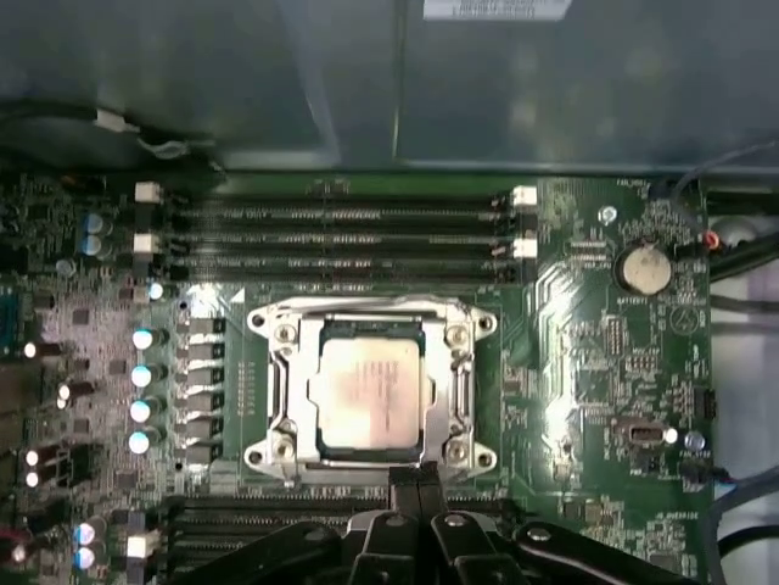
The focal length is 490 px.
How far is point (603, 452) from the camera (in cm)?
19.9
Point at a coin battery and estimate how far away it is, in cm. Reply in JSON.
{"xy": [642, 268], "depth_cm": 19.7}
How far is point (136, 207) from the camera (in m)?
0.19
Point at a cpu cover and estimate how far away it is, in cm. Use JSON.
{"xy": [460, 365], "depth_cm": 19.4}
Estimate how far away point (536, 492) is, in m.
0.20
